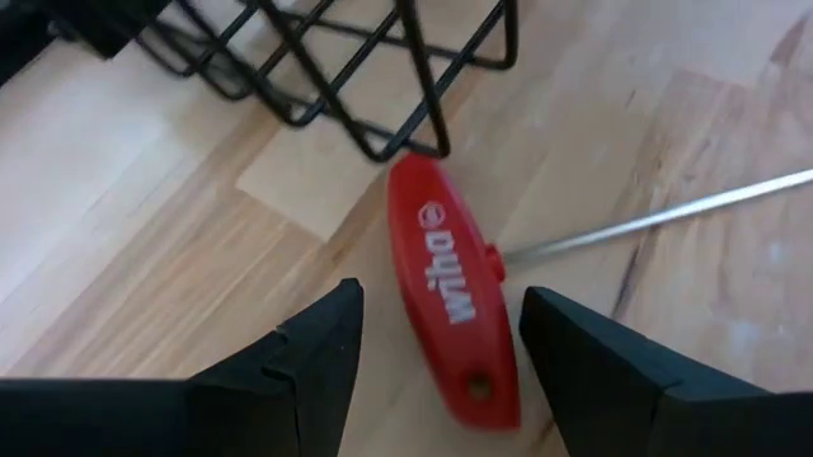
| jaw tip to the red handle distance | 2 cm. |
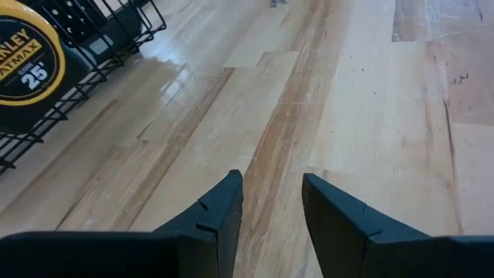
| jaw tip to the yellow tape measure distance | 20 cm. |
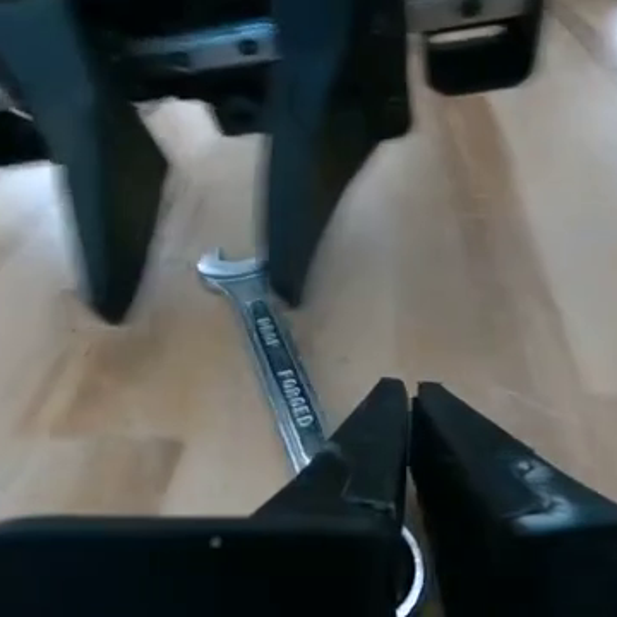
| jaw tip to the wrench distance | 9 cm. |
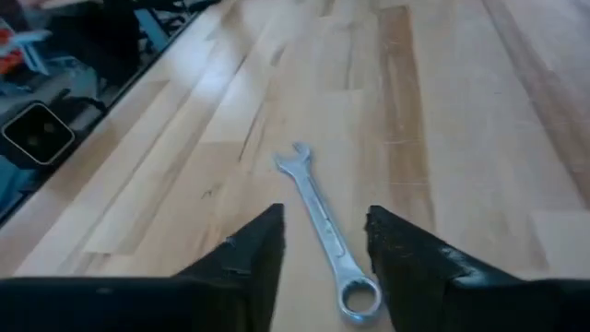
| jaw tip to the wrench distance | 5 cm. |
